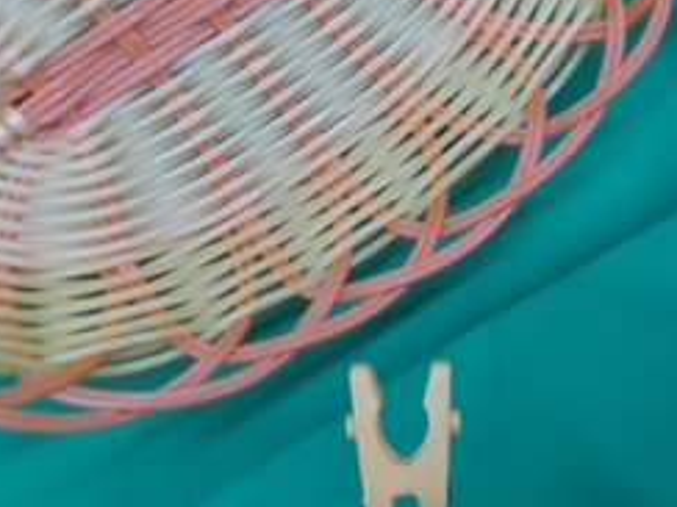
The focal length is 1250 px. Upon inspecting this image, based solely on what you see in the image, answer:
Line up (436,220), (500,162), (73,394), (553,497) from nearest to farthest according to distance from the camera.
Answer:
(73,394) < (436,220) < (500,162) < (553,497)

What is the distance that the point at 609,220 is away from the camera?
33.6cm

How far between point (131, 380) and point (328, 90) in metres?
0.081

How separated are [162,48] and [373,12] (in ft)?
0.165

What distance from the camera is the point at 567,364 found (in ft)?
1.128

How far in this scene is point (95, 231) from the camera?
283 mm

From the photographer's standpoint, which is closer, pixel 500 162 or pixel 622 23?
pixel 622 23

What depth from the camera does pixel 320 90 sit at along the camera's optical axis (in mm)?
295

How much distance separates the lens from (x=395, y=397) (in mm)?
328

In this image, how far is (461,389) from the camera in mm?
336

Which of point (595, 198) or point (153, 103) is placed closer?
point (153, 103)

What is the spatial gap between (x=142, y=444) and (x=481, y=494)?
0.315 ft

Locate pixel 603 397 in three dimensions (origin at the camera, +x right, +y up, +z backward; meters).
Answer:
(0.075, -0.041, -0.351)

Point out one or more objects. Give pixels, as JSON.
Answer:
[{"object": "clamp", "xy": [398, 469]}]

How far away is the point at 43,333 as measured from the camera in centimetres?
27.4

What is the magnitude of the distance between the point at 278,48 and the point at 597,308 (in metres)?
0.119

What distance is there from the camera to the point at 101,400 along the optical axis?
0.266 meters

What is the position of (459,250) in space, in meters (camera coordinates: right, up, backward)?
(0.027, 0.001, -0.281)
